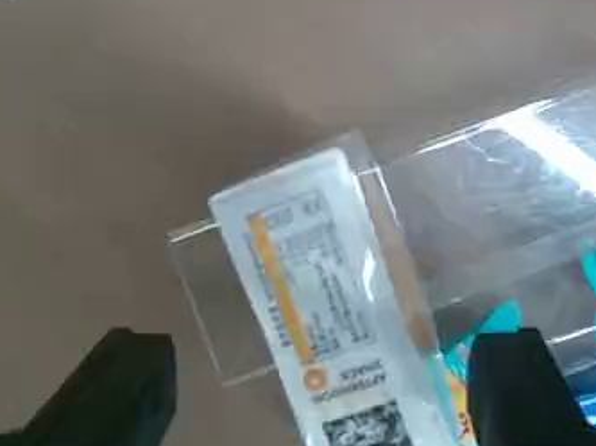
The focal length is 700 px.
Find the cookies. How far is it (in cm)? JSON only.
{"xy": [332, 350], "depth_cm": 17.0}
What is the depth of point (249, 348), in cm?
33.9
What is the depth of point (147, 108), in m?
0.48
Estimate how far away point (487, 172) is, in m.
0.33
